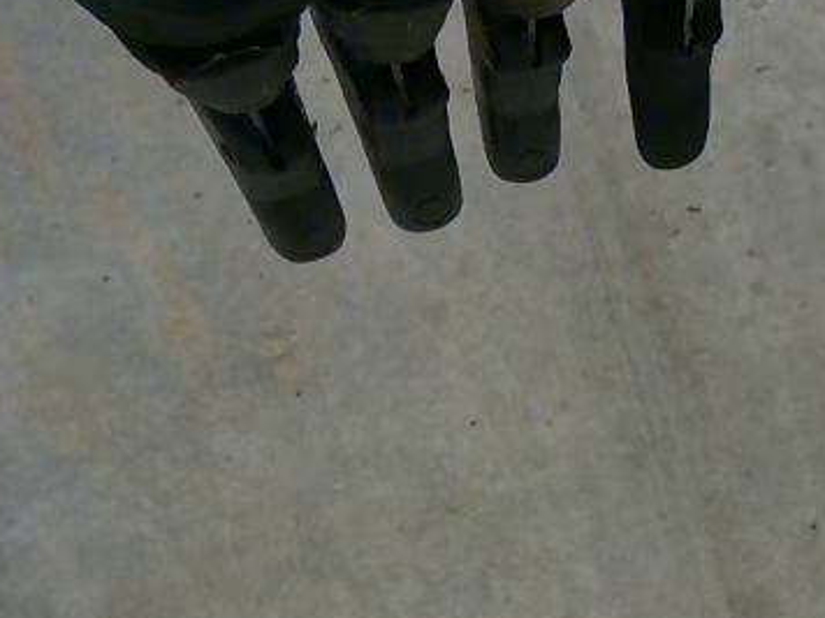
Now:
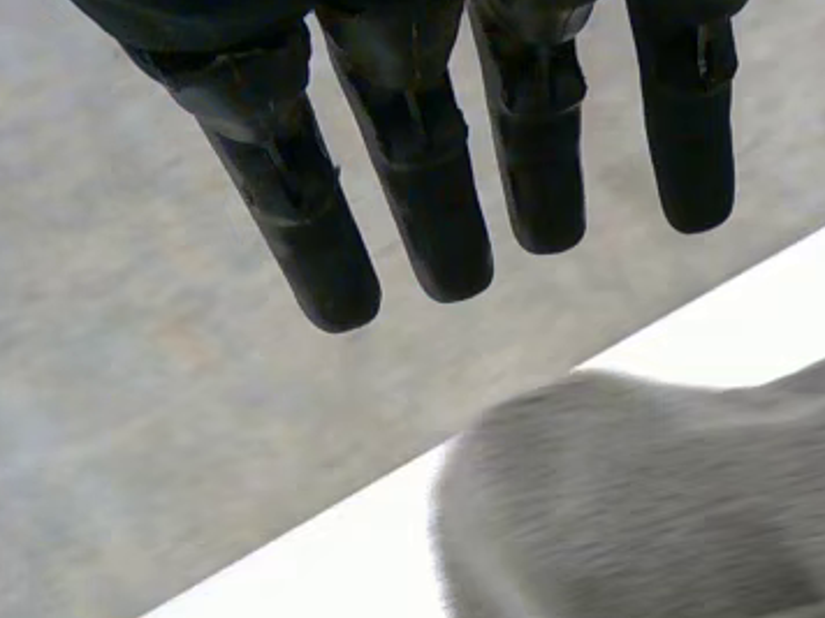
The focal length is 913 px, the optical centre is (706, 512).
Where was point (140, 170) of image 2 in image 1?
[329, 556]
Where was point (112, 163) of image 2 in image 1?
[307, 548]
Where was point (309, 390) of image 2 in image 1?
out of view
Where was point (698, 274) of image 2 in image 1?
out of view
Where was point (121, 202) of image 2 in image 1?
[305, 581]
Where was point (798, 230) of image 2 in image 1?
out of view
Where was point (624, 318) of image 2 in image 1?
out of view
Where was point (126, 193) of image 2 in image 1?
[311, 574]
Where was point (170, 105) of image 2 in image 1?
[370, 506]
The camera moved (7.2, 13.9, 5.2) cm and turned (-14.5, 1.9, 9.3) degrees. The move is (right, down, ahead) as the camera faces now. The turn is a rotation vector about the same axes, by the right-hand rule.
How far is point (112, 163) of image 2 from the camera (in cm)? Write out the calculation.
Same point in image 1: (307, 548)
Lens distortion: too large to triangulate
Depth: about 58.9 cm
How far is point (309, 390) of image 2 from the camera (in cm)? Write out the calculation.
Same point in image 1: out of view, so can't triangulate
Depth: about 66.7 cm
